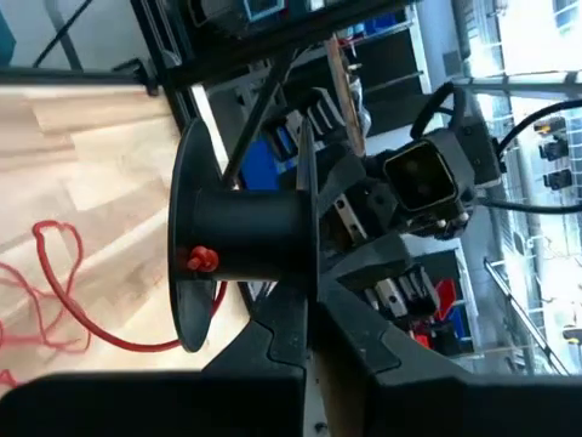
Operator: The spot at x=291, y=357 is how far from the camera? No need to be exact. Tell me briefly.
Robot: About 61 mm from the camera.
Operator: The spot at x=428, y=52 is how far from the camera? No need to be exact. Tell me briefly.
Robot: About 4324 mm from the camera.
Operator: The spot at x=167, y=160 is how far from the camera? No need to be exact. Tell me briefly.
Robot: About 623 mm from the camera.
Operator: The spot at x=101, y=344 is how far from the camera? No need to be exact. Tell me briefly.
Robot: About 398 mm from the camera.
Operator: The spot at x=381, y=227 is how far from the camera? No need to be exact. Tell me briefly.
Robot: About 287 mm from the camera.
